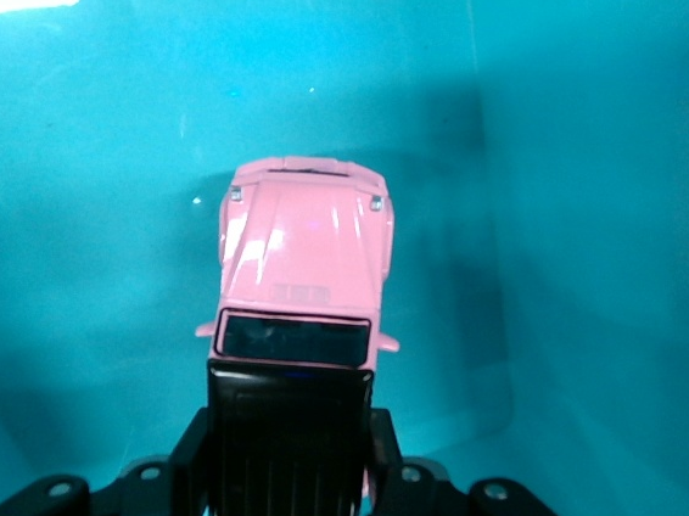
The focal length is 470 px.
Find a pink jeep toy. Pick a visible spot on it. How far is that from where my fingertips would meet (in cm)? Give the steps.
Where the fingertips would meet: at (295, 433), depth ≈ 16.4 cm
Pink jeep toy: at (306, 220), depth ≈ 14.0 cm
Ahead = object depth - fingertip depth = 14.0 - 16.4 = -2.4 cm
Right of the fingertips ≈ 0.5 cm
Down from the fingertips ≈ -7.2 cm
Distance = √(ahead² + right² + down²) = √((-2.4)² + 0.5² + (-7.2)²) = 7.6 cm
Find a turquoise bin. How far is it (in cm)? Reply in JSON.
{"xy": [531, 107], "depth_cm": 16.0}
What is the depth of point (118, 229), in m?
0.170
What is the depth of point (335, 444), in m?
0.135
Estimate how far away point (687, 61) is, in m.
0.111
